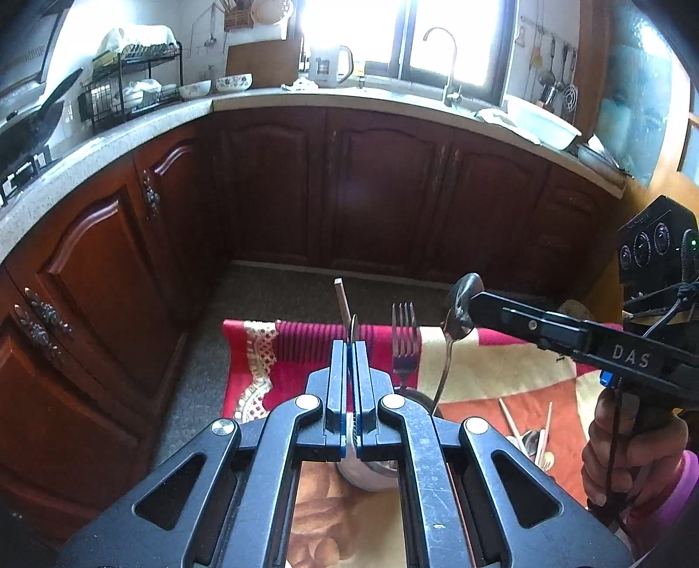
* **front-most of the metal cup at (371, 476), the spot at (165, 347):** the metal cup at (371, 476)
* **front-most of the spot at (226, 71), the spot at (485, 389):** the spot at (485, 389)
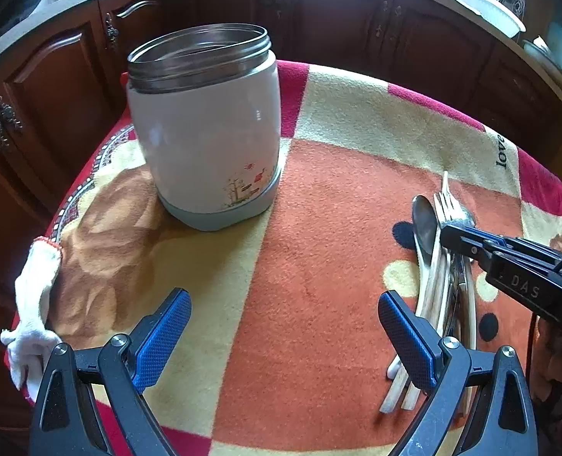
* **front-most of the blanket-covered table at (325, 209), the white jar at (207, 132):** the white jar
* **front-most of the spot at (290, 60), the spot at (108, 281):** the spot at (108, 281)
